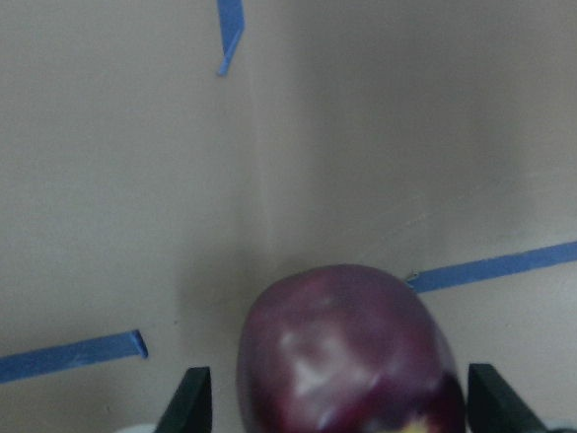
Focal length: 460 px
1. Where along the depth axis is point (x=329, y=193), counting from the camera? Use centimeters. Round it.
20 centimeters
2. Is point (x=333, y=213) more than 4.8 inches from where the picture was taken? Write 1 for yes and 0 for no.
1
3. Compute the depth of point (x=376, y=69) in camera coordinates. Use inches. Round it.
8 inches
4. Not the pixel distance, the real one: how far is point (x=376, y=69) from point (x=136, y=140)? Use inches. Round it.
4 inches
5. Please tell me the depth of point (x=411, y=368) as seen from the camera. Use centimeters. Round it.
14 centimeters
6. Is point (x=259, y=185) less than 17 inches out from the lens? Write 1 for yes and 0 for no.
1
